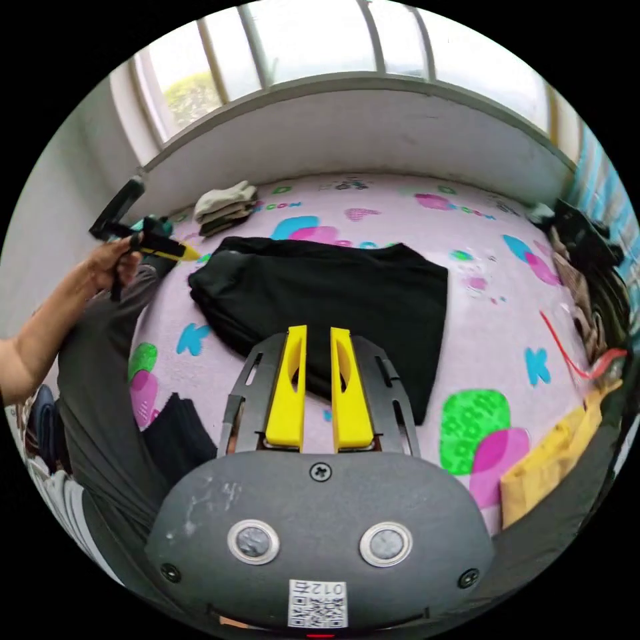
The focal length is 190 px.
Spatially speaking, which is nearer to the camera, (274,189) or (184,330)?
(184,330)

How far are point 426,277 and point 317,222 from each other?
0.384 m

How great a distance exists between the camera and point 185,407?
1.020ft

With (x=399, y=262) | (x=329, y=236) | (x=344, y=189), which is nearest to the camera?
(x=399, y=262)

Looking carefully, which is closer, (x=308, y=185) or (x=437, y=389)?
(x=437, y=389)

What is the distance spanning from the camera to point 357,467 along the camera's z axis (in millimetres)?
45

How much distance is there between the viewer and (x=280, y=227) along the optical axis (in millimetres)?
573

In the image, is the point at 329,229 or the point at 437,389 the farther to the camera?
the point at 329,229

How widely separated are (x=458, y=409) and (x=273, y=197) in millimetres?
985

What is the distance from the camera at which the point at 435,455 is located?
21.1cm

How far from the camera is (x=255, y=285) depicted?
0.395 meters

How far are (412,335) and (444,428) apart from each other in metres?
0.159

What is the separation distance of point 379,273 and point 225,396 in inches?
15.21

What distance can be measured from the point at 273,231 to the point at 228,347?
0.413 m

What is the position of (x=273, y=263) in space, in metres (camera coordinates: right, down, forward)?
(-0.104, -0.150, 0.420)

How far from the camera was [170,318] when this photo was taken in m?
0.463

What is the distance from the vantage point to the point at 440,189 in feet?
1.986

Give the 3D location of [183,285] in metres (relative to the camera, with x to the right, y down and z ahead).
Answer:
(-0.452, -0.141, 0.526)

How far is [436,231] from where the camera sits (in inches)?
17.65

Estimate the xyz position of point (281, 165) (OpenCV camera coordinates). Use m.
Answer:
(-0.200, -0.871, 0.780)

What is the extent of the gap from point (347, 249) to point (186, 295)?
0.489m

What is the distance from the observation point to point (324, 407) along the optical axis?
0.918 ft

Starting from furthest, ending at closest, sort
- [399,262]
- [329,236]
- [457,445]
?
[329,236], [399,262], [457,445]
